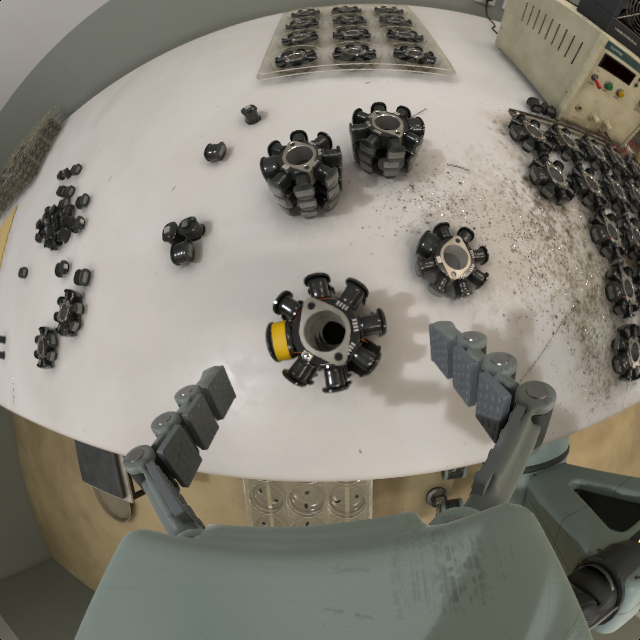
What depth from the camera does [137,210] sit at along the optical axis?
36.8 cm

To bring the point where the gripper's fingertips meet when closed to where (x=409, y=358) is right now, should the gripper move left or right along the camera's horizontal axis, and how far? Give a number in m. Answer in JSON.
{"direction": "right", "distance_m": 0.091}

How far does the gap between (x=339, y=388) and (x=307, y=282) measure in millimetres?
82

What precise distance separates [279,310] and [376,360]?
8.1cm

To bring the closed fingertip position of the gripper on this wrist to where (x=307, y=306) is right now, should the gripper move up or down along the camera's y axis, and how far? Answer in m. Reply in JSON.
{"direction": "up", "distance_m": 0.034}

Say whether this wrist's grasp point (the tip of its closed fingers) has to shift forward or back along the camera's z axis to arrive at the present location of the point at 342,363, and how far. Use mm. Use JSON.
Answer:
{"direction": "forward", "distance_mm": 36}

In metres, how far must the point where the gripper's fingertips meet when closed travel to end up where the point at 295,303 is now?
0.07

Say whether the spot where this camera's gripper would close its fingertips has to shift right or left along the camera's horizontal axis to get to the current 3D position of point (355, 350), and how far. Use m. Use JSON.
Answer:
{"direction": "right", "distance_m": 0.020}

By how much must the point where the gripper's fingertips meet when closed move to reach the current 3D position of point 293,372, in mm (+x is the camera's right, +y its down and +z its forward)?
(-22, 13, 42)

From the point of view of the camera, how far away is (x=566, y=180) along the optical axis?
0.26m

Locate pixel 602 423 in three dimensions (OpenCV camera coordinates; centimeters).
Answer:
(147.1, 53.9, 78.9)

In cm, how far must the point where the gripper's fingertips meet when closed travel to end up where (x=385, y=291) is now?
16.9

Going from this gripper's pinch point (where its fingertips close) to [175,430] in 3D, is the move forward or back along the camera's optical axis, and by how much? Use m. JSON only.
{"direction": "back", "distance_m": 0.053}

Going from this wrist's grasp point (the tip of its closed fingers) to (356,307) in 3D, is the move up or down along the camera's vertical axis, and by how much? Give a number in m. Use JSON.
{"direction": "up", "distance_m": 0.034}

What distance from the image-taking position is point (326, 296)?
0.19 meters

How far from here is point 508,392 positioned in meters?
0.07

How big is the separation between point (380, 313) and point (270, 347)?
81 mm

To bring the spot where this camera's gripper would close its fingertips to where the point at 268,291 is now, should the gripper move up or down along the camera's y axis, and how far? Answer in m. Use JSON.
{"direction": "up", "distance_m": 0.057}

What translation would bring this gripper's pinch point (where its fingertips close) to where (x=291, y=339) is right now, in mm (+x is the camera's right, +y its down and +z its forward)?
(-24, -10, 43)

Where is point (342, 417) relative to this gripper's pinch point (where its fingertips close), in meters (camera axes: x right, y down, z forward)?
(0.020, 0.080, 0.129)
